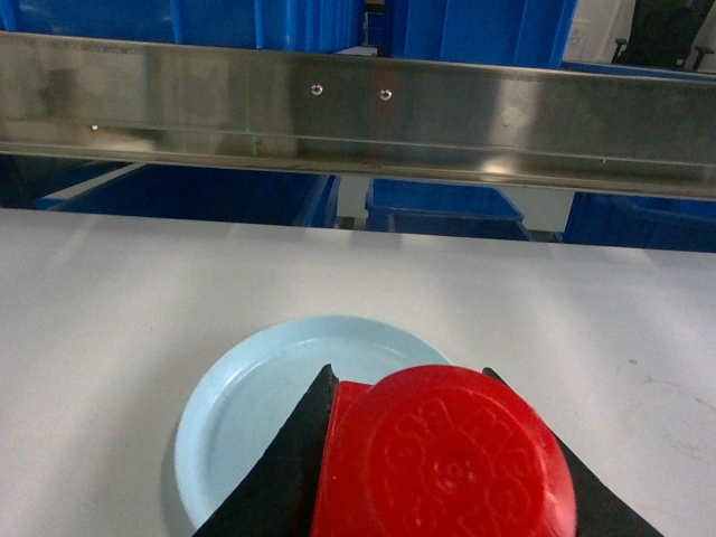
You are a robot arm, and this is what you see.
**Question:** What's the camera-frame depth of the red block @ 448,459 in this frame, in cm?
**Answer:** I'd say 6.2 cm.

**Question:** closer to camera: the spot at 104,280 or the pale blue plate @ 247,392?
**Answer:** That would be the pale blue plate @ 247,392.

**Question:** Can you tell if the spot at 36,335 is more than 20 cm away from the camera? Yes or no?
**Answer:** Yes.

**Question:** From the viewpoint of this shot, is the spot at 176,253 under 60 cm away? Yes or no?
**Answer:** Yes.

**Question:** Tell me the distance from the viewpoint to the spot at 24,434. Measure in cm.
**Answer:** Estimated at 27.9 cm.

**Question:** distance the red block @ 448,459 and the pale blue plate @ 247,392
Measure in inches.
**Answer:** I get 10.5 in.

